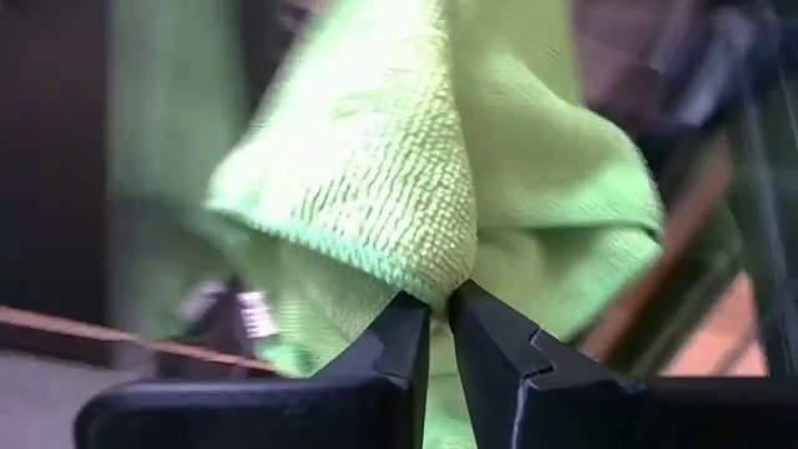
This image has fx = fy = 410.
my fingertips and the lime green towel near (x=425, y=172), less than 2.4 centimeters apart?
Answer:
No.
